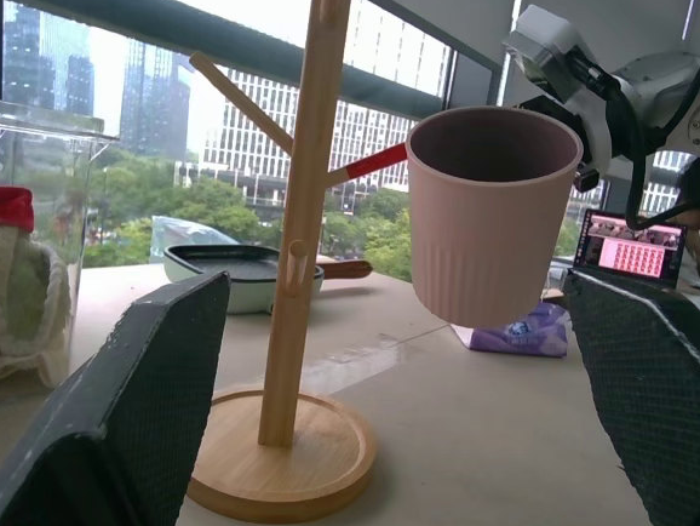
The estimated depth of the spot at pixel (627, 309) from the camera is 3in.
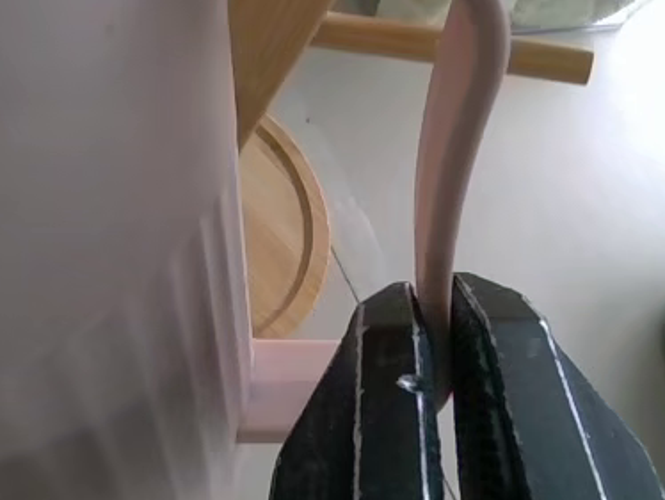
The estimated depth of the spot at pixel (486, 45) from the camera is 3in.
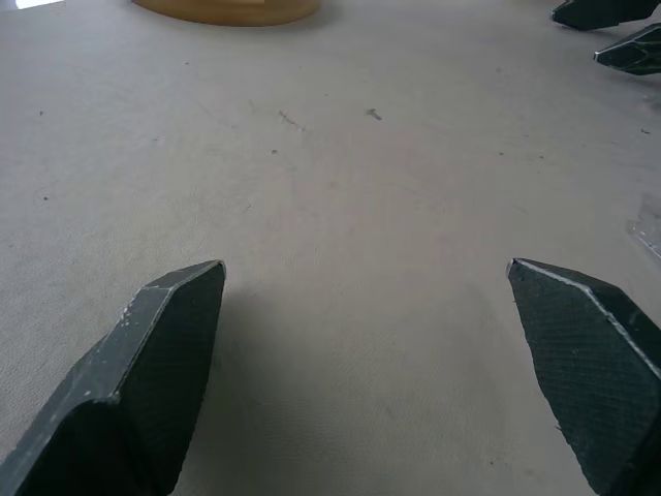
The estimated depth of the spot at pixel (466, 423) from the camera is 4in.
